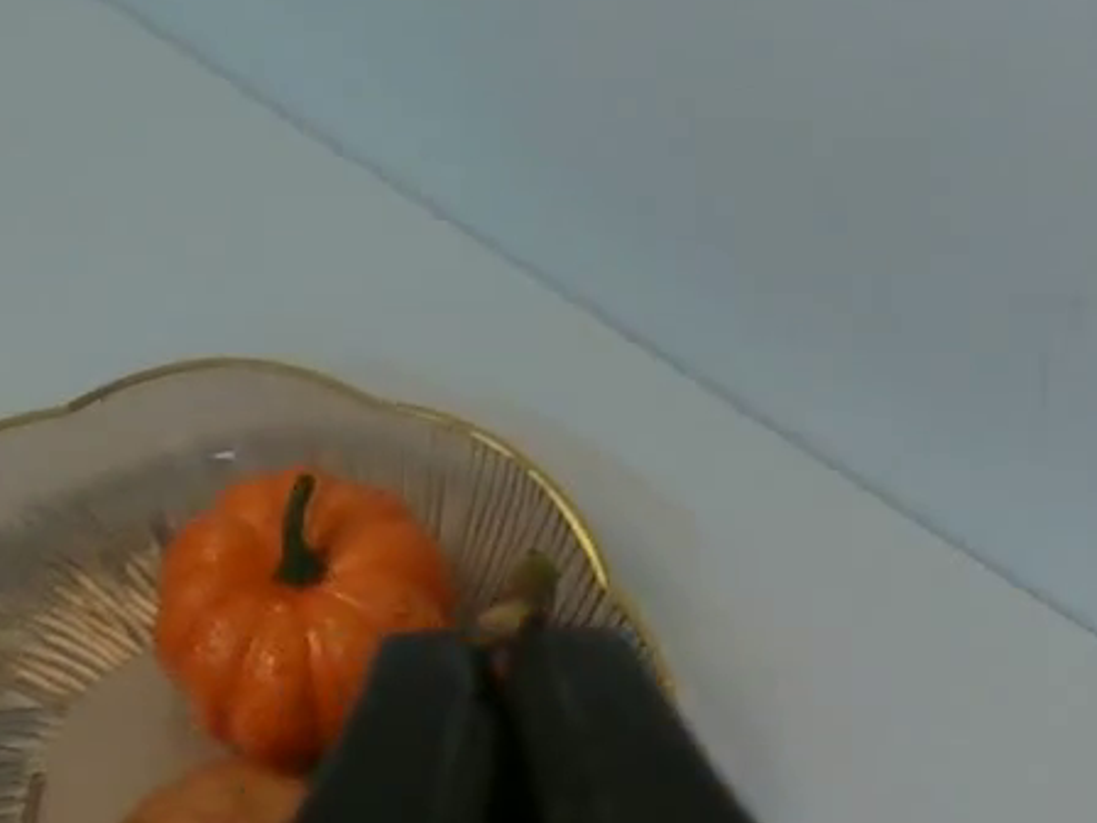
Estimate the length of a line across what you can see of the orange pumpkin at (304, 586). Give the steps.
Actual span ≈ 7.9 cm
Edges: (192, 705), (391, 495)
Span in the image = √((391 - 192)² + (705 - 495)²) = 289 px
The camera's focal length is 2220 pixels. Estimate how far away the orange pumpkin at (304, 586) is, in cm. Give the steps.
Distance = focal length × actual span / span in the image = 2220 × 7.9 / 289 = 60.7 cm
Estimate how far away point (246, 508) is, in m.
0.628
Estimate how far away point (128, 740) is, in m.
0.632
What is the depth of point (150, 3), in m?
0.824
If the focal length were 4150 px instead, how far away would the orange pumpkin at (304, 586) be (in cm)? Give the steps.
Distance = focal length × actual span / span in the image = 4150 × 7.9 / 289 = 113.4 cm
